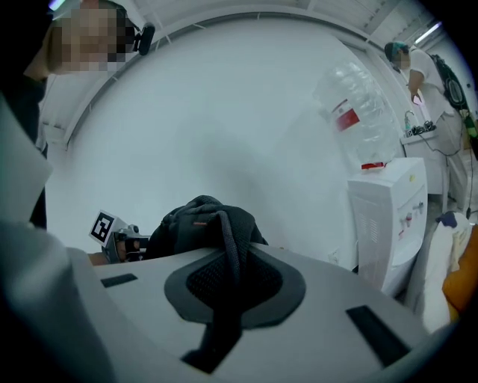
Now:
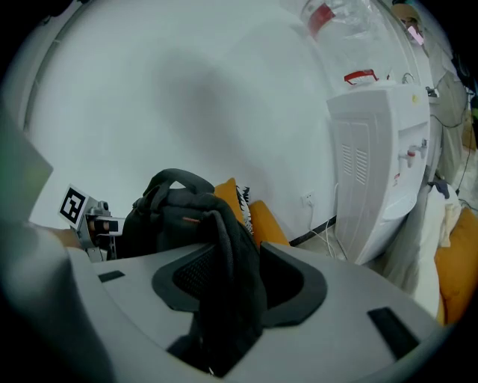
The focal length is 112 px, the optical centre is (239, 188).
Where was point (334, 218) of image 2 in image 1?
[356, 267]
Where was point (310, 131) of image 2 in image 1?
[334, 204]
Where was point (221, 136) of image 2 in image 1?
[271, 214]
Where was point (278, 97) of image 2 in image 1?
[312, 182]
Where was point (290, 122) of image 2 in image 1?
[320, 200]
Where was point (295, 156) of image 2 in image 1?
[324, 224]
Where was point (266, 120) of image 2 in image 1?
[303, 201]
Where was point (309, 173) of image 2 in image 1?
[334, 235]
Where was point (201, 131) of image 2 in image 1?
[256, 209]
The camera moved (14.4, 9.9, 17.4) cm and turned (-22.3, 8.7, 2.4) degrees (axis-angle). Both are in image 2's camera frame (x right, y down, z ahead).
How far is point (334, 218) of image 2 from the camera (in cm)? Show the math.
In image 1: (356, 267)
Lens distortion: too large to triangulate
Estimated depth ≈ 65.0 cm
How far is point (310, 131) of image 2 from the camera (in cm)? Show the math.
In image 1: (334, 204)
Lens distortion: too large to triangulate
Estimated depth ≈ 41.9 cm
